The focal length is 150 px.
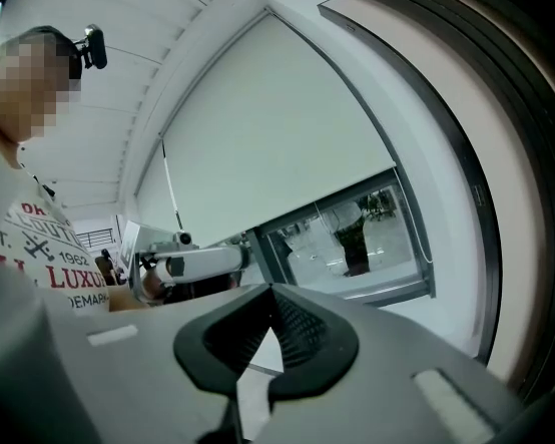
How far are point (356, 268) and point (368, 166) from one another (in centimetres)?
59.9

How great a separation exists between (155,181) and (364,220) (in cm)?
223.9

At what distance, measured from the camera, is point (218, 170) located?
0.99 meters

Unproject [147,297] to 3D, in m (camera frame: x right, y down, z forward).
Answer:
(-0.157, 0.095, 0.140)

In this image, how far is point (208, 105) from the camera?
0.93 m

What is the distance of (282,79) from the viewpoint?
2.174ft

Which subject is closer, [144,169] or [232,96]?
[232,96]

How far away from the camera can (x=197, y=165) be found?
1.09 meters

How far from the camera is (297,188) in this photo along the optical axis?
0.77 m

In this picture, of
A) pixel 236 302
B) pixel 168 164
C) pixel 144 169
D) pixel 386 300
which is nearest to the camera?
pixel 236 302

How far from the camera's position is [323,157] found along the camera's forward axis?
0.68 metres

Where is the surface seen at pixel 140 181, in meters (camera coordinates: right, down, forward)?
(-2.312, -0.648, 1.958)

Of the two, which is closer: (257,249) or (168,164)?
(257,249)

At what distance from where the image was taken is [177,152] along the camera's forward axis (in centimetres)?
121.5

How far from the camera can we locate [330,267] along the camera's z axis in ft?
3.02

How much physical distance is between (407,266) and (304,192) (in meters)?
0.72

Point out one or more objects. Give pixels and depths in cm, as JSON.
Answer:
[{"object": "blind", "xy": [269, 127], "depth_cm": 76.3}]

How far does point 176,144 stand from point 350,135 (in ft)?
4.95
